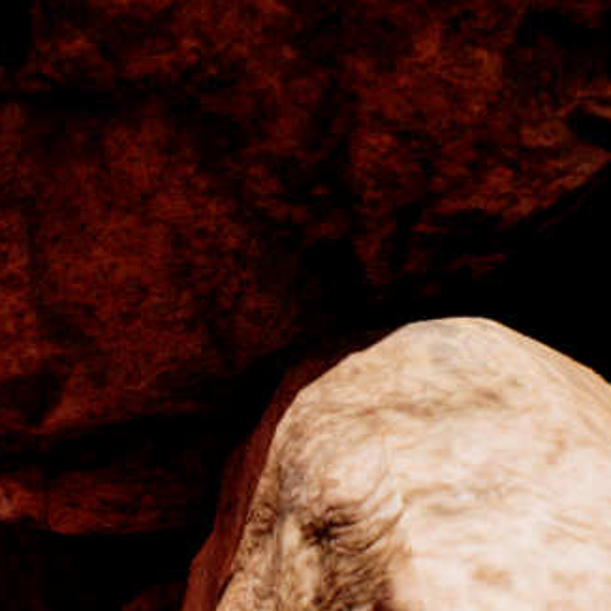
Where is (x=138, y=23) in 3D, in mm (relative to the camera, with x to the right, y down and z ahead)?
(-915, -1533, 3073)

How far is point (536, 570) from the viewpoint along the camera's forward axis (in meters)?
1.78

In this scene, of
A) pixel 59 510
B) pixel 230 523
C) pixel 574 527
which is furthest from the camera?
pixel 59 510

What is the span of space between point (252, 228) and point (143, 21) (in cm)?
156

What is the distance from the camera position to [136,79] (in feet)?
11.3

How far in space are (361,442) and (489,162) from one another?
2506 millimetres

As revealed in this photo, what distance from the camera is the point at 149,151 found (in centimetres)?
382

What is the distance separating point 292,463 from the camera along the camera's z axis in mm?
2744

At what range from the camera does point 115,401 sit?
4.42 m

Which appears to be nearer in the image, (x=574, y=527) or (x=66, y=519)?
(x=574, y=527)

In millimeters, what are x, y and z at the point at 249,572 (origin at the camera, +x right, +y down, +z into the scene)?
(-295, 1274, 2975)

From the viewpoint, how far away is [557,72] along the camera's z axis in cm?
431

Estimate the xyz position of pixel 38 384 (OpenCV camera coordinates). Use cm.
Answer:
(-193, 56, 415)

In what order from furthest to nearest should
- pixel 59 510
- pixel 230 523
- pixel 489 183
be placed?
pixel 59 510
pixel 489 183
pixel 230 523

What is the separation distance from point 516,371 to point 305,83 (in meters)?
2.14

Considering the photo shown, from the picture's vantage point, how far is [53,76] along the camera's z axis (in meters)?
3.42

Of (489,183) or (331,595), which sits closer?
(331,595)

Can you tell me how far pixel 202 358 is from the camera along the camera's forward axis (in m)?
4.32

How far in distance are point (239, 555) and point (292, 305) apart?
74.9 inches

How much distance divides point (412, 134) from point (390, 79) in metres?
0.41

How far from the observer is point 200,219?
13.3 feet

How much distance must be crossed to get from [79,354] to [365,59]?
2.77m

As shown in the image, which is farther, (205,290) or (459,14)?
(205,290)
